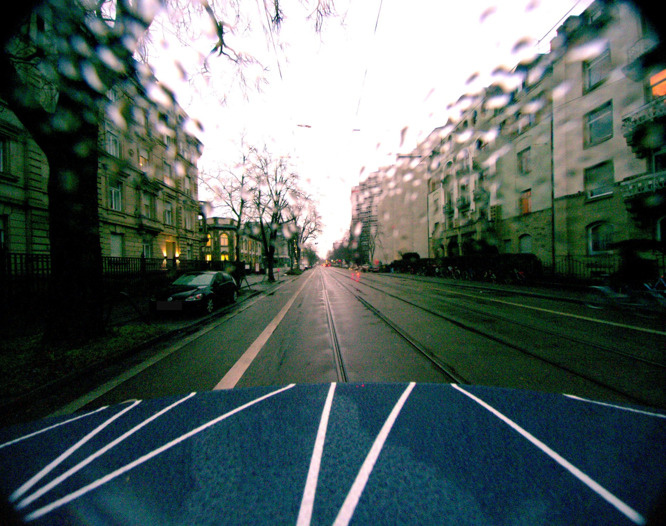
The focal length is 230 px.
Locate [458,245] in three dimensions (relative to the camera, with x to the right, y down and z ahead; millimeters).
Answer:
(15121, -2479, 28420)

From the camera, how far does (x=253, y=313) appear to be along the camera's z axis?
8731 mm

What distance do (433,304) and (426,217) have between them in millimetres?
37537

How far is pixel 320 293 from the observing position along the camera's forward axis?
13360mm

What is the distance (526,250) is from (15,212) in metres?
32.9

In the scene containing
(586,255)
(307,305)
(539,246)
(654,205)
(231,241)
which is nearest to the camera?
(307,305)

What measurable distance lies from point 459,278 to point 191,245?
27.8m

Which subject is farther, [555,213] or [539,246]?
[539,246]

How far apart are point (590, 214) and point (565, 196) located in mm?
1975

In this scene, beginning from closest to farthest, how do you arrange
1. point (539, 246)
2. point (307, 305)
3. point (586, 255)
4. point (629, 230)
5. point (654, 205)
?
point (307, 305), point (654, 205), point (629, 230), point (586, 255), point (539, 246)

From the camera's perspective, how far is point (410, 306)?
8.82 metres

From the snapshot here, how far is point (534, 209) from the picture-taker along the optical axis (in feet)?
62.0

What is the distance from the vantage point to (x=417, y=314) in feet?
24.3

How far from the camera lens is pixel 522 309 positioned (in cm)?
798

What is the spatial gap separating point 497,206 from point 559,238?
6.51 m

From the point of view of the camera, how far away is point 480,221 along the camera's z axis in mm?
22182

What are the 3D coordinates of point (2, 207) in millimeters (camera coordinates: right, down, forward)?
(-15359, -2667, 10813)

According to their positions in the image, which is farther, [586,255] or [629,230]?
[586,255]

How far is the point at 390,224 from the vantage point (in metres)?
64.9

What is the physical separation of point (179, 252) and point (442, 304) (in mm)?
25433

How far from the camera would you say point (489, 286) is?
13.8 meters

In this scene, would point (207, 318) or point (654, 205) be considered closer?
point (207, 318)

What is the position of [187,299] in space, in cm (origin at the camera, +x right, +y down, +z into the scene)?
(-465, 108, 739)
